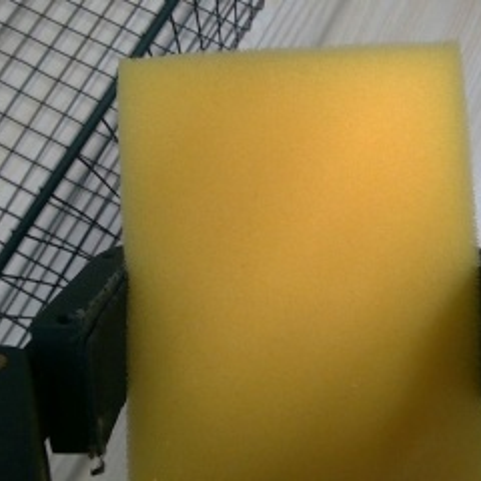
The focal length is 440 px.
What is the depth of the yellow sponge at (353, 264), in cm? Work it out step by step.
Actual size ≈ 6.5 cm
Opposite edges: (129, 271), (476, 261)
Size in pixels = sqrt((476 - 129)^2 + (271 - 261)^2) = 347 px
Depth = focal length * actual size / size in pixels = 440 * 6.5 / 347 = 8.2 cm
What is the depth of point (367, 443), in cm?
7.8
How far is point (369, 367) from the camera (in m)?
0.078
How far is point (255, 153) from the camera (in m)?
0.080
